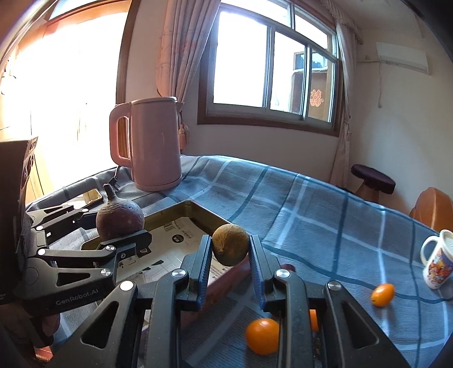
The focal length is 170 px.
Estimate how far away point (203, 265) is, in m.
0.085
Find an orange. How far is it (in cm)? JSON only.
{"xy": [262, 332], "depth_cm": 11.9}
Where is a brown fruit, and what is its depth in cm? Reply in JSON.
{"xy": [230, 239], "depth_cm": 10.7}
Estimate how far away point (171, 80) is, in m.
0.810
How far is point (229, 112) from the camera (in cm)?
121.8
